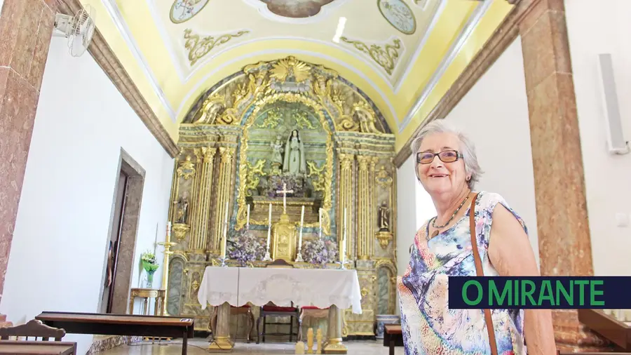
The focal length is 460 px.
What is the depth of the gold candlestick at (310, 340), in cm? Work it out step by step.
Opposite edges: (310, 327), (310, 353)
Real span: about 32.6 cm
Apparent span = 353 - 327 = 26 px
Depth = focal length * real span / apparent span = 460 * 32.6 / 26 = 576.8 cm
